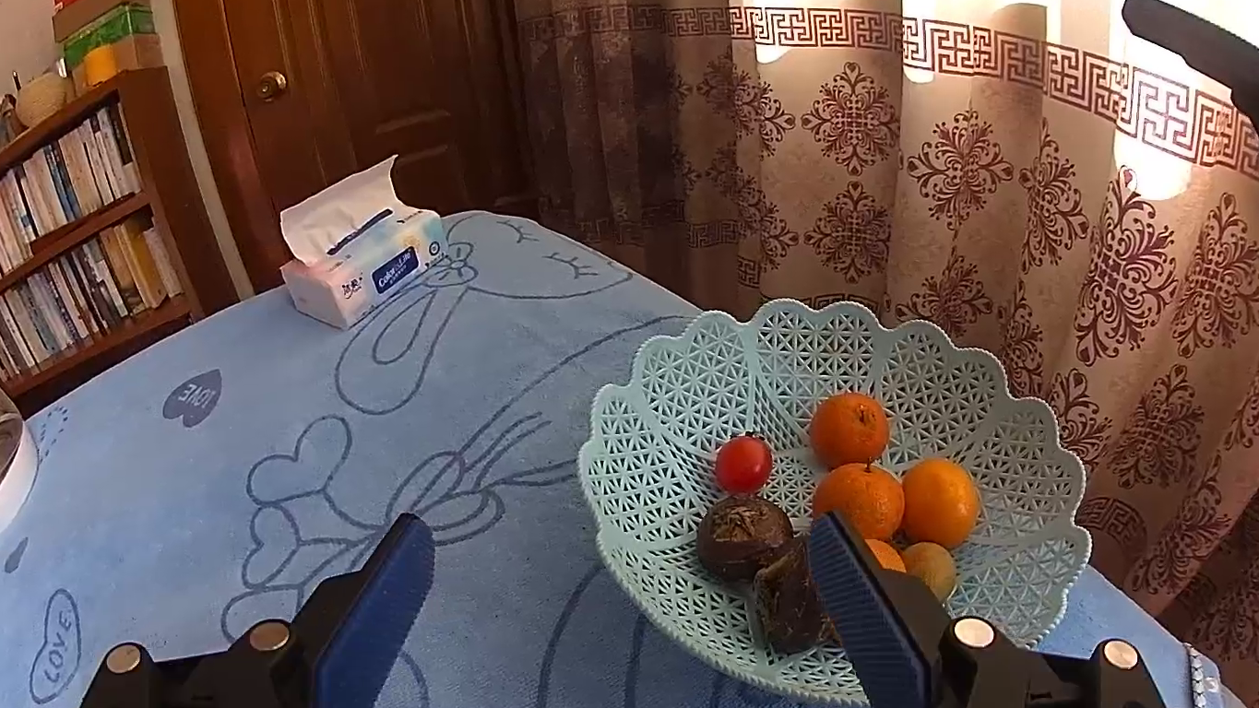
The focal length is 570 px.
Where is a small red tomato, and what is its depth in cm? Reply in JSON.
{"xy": [742, 466], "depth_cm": 24.6}
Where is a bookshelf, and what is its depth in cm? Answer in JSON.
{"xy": [167, 205], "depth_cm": 87.3}
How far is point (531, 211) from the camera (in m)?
1.388
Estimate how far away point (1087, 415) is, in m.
0.324
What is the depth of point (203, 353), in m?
0.409
